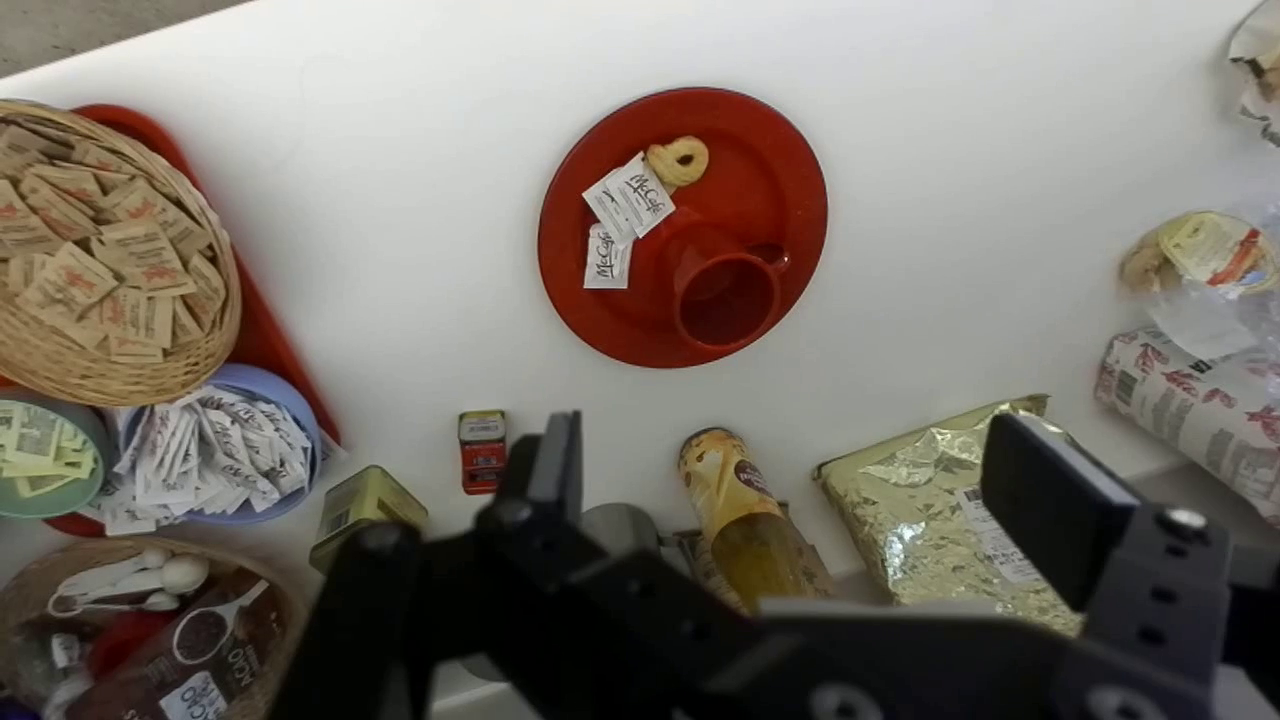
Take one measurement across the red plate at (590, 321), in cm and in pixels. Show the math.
True span ≈ 26.4 cm
Edge pixels: (576, 333), (788, 122)
Span in pixels = √((788 − 576)² + (333 − 122)²) = 299 px
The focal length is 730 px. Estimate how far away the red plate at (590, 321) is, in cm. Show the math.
Depth = focal length × true span / span in pixels = 730 × 26.4 / 299 = 64.5 cm
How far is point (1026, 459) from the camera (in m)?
0.145
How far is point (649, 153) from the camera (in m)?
0.613
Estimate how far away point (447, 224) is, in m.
0.626
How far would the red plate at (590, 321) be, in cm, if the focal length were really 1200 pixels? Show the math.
Depth = focal length × true span / span in pixels = 1200 × 26.4 / 299 = 106.0 cm
